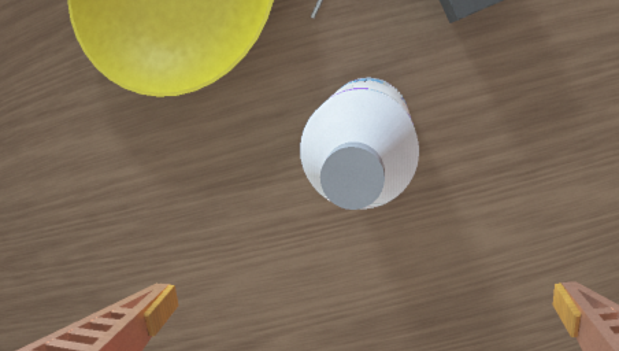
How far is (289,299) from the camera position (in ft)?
1.604

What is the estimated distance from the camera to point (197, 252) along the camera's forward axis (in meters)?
0.491

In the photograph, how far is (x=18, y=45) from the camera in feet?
1.543

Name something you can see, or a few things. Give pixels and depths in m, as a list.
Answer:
- bottle [358,162]: 0.238 m

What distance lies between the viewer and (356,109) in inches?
11.00

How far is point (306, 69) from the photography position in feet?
1.423

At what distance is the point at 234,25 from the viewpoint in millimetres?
421

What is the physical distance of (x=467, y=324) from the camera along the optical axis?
470mm
